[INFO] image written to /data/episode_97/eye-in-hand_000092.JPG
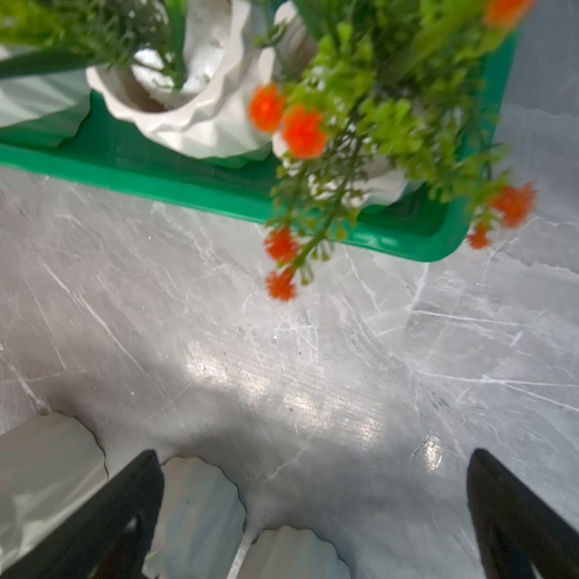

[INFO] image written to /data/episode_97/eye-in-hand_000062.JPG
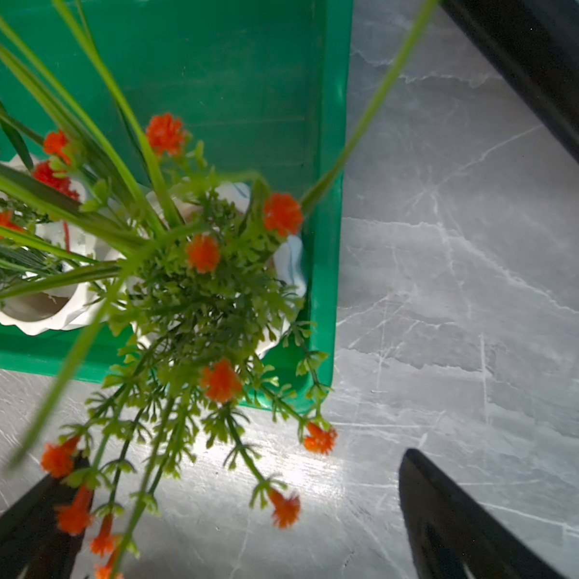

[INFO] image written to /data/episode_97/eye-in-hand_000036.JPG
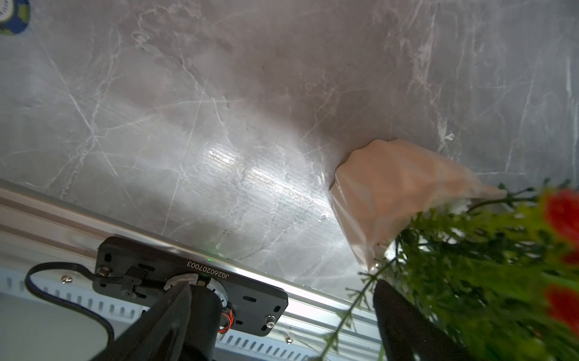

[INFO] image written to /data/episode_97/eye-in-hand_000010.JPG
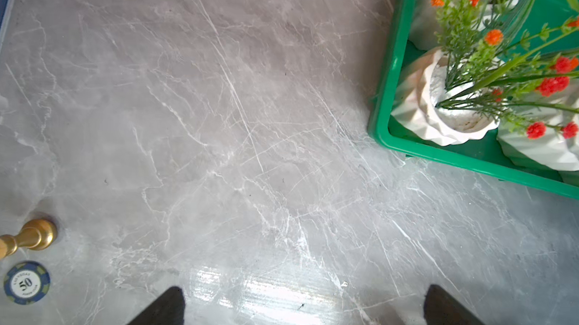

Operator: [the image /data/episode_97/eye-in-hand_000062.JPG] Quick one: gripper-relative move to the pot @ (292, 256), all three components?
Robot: Right: 2.0 cm, up: 3.4 cm and forward: 7.0 cm
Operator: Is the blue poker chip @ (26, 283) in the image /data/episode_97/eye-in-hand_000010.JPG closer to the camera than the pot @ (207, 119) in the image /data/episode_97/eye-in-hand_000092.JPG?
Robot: No
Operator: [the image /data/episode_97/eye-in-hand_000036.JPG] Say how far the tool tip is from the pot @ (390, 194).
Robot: Approx. 7.7 cm
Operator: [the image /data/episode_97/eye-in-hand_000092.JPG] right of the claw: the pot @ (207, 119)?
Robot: No
